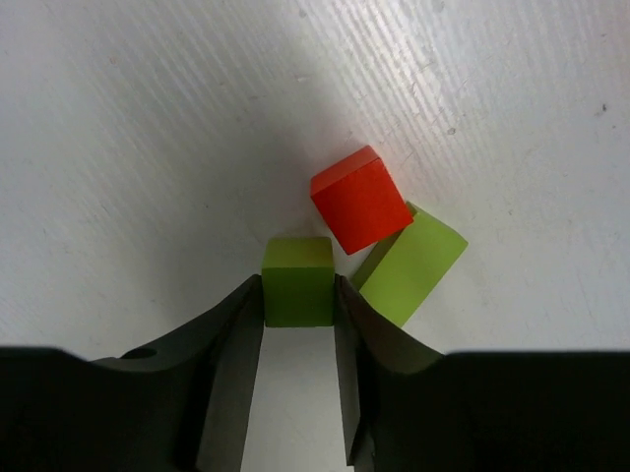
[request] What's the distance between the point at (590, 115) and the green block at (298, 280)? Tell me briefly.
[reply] I'd say 4.7 inches.
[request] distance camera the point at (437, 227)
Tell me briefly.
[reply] I'd say 5.5 inches.
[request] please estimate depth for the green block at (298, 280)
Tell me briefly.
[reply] I'd estimate 5.3 inches.
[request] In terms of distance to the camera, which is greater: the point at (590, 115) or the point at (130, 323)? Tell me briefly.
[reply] The point at (130, 323) is further away.
